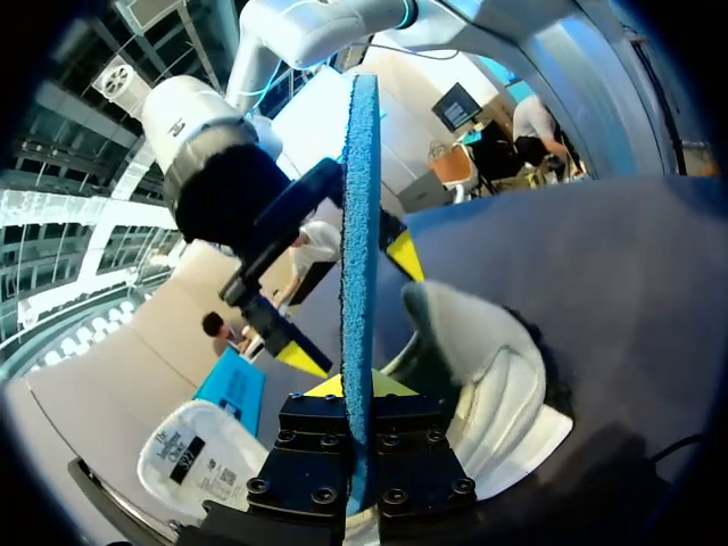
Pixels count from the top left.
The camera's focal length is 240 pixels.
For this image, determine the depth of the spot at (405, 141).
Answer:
~6.4 ft
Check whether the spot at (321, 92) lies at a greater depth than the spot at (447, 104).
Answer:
no
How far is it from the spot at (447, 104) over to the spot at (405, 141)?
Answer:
~2.2 ft
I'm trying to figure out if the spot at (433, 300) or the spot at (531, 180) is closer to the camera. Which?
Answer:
the spot at (433, 300)
